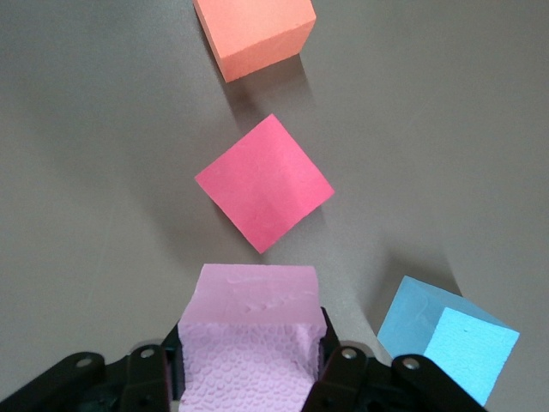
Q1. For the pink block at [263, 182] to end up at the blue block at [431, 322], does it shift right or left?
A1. right

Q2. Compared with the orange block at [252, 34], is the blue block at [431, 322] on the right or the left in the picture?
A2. right

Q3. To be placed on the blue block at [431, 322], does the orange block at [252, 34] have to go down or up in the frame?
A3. down

